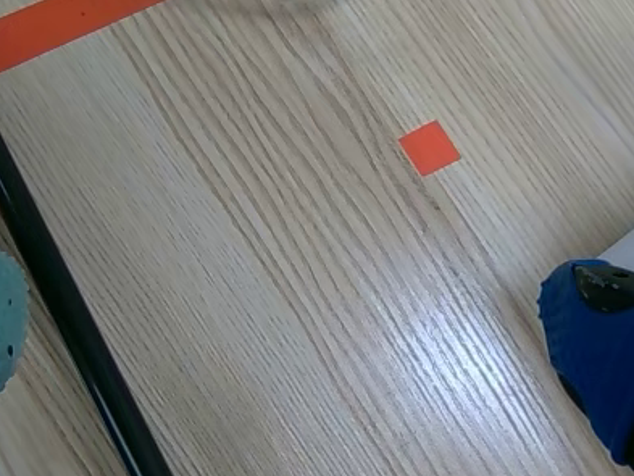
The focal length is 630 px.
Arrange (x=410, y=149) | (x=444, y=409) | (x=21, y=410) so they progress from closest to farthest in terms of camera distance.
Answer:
(x=21, y=410) → (x=444, y=409) → (x=410, y=149)

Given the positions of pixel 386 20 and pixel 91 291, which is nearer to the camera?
pixel 91 291

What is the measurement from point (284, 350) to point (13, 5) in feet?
0.544

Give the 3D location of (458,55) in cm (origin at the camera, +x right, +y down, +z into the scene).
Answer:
(6.1, -7.8, 26.9)

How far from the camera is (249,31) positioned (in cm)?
25.7

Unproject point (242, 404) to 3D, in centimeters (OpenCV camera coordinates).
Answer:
(-2.6, 5.9, 22.2)

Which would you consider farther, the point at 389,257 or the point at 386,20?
the point at 386,20

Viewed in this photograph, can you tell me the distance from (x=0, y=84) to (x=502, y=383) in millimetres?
218

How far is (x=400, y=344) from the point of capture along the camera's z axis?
0.236 m

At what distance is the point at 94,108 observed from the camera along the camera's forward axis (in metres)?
0.239

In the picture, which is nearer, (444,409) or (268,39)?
(444,409)

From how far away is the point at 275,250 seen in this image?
0.237 m

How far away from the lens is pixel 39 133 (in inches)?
9.21

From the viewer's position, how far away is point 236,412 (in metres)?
0.221

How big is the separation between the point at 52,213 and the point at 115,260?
28 mm

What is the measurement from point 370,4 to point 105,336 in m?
0.171

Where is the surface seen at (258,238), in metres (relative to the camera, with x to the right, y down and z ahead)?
(-0.021, 0.000, 0.237)

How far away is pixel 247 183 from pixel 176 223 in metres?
0.030

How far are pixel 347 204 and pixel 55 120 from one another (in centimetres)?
11.2

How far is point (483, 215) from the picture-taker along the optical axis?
0.253 meters

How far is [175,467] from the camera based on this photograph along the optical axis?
8.39 inches

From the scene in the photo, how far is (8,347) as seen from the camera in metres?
0.106

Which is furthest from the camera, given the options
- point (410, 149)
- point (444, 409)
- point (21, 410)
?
point (410, 149)
